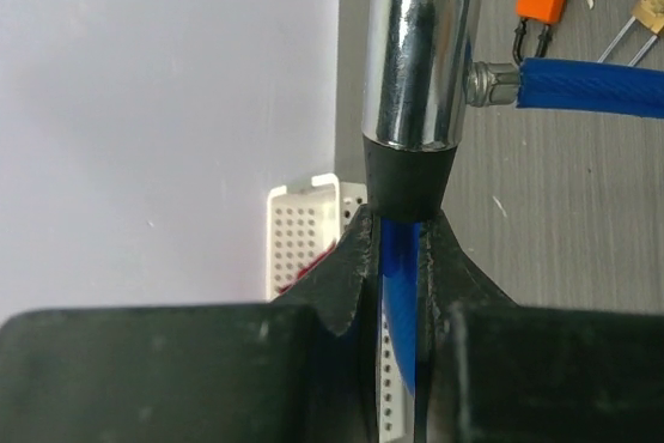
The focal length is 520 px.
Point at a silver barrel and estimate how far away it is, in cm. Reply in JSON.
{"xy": [426, 0], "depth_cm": 10.5}
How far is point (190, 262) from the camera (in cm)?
65.4
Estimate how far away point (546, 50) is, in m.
0.428
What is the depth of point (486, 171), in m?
0.479
